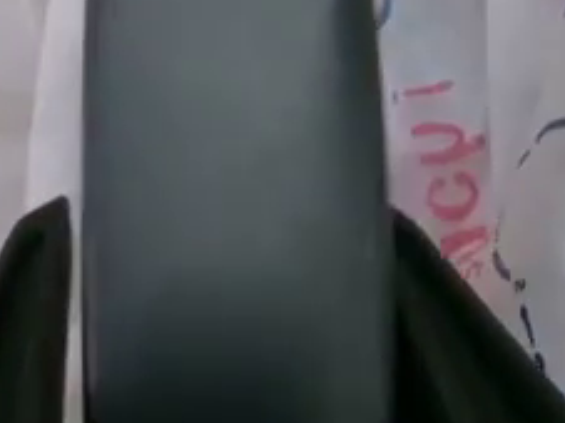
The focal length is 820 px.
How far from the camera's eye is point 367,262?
8.7 centimetres

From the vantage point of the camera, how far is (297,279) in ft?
0.279

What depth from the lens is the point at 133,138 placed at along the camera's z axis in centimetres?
8.3

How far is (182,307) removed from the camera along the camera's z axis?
0.270 feet

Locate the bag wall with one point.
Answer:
(516, 118)

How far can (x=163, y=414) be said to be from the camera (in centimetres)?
8.1

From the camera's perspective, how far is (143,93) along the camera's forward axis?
0.084 metres
